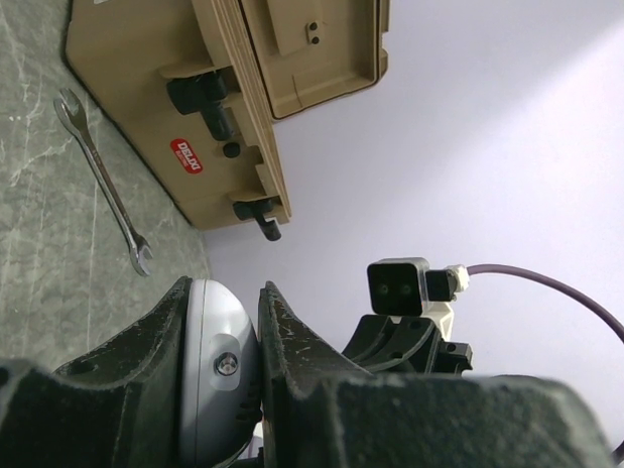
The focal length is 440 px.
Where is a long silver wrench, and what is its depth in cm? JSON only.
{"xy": [67, 103], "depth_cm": 44.1}
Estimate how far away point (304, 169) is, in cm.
86.3
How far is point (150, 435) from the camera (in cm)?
7.7
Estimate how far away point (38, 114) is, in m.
0.391
